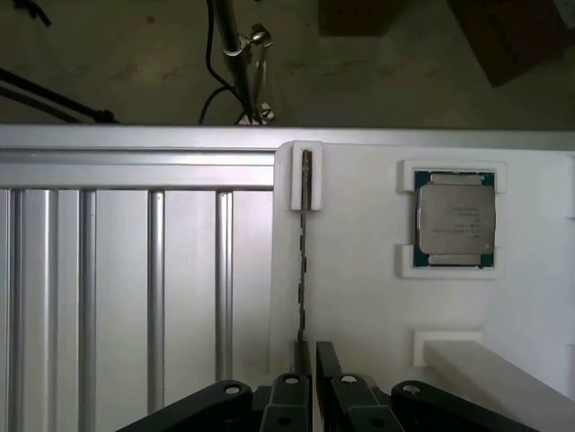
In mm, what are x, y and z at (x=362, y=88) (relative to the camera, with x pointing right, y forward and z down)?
(230, 1068, -398)

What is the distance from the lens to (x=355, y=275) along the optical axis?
200 mm

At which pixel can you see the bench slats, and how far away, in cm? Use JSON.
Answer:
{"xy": [153, 288], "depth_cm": 20.7}

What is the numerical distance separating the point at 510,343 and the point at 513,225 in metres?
0.068

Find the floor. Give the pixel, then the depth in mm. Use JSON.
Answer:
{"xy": [405, 82], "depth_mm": 1075}

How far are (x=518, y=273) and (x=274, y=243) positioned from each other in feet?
0.467

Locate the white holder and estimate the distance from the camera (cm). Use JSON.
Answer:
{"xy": [408, 262], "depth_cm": 19.2}

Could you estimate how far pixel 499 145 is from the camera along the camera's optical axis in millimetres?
208

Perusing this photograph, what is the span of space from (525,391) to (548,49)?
103.9cm

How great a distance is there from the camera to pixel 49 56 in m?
1.041

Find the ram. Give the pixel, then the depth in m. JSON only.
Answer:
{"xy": [303, 244], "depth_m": 0.190}

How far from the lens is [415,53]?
108.1cm

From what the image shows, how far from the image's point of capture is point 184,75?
1.050 meters

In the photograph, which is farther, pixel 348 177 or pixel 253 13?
pixel 253 13

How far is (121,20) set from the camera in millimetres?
1050

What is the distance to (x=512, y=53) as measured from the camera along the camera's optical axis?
966mm

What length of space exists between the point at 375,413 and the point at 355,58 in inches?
44.90

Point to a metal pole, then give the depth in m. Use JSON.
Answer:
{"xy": [237, 45], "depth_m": 0.373}

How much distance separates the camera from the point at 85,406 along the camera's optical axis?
0.204 m

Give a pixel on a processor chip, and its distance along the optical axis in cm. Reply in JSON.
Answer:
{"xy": [453, 219], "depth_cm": 18.9}

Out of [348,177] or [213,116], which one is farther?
[213,116]

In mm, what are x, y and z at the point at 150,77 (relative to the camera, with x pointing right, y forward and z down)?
(-406, 1046, -423)

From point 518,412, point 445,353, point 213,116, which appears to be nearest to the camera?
point 518,412
